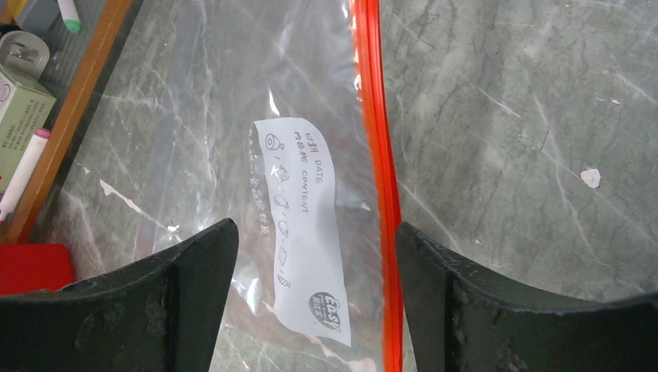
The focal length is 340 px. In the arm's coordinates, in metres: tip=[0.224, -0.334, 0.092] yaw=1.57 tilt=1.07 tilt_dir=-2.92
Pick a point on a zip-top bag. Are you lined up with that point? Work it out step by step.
Zip-top bag: at (217, 139)
Going straight down, the gripper lands at: (364, 230)
Gap right in the picture ≈ -0.126 m
Gap up in the picture ≈ 0.073 m
Picture right, in the arm's axes = (cos(yaw), sin(yaw)) = (cos(1.57), sin(1.57)) = (0.001, 1.000)
Picture up, in the arm's axes = (-sin(yaw), cos(yaw)) = (-1.000, 0.001)
Move = gap right * picture right + gap up * picture up = -0.126 * (0.001, 1.000) + 0.073 * (-1.000, 0.001) = (-0.073, -0.126) m
New position = tip + move = (0.224, -0.334) + (-0.073, -0.126) = (0.151, -0.460) m
Length of the move = sqrt((-0.073)^2 + (-0.126)^2) = 0.146 m
Lined up (within 0.02 m)? 0.146 >= 0.02, so no
